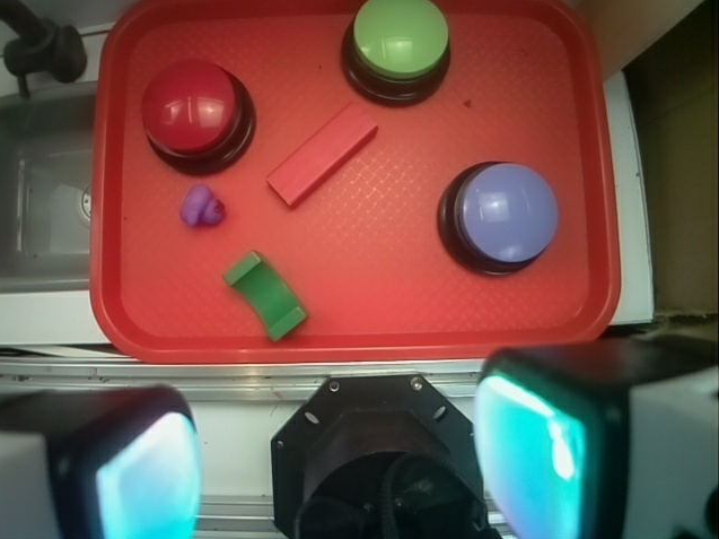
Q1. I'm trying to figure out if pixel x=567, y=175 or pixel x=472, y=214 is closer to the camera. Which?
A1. Pixel x=472, y=214 is closer.

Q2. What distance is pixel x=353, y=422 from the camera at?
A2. Somewhere near 0.260 meters.

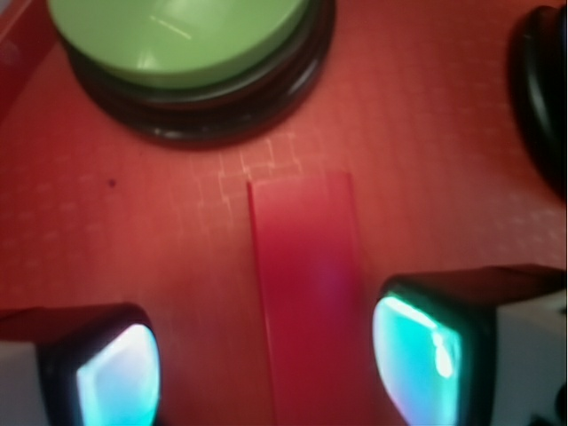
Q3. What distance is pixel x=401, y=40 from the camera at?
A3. Somewhere near 0.110 meters.

